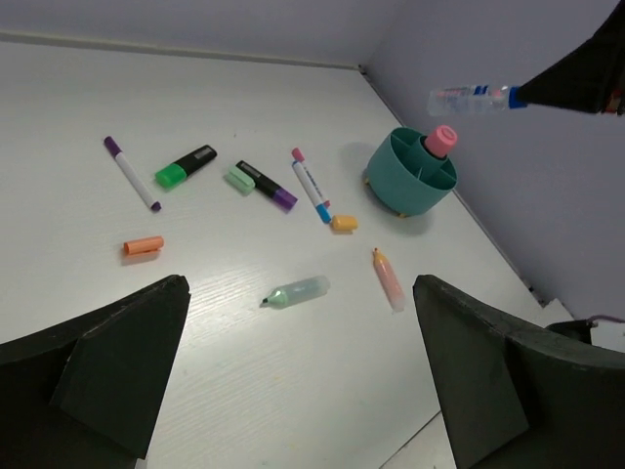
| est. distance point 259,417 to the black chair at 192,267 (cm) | not in frame |
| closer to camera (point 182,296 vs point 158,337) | point 158,337 |
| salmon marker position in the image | 389,280 |
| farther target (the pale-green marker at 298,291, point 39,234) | pale-green marker at 298,291 |
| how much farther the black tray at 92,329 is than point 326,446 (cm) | not visible |
